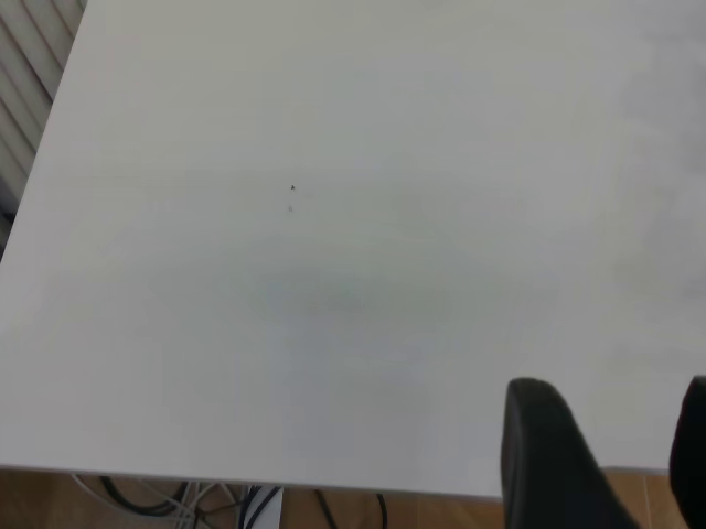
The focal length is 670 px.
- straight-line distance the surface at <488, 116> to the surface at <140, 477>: 16 in
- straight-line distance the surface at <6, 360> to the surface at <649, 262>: 19 in
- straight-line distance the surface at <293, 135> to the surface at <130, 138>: 6 in
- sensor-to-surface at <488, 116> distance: 23 in
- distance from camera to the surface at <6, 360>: 20 in
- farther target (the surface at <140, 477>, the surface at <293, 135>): The surface at <293, 135>
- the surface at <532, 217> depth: 22 in
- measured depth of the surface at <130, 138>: 23 in
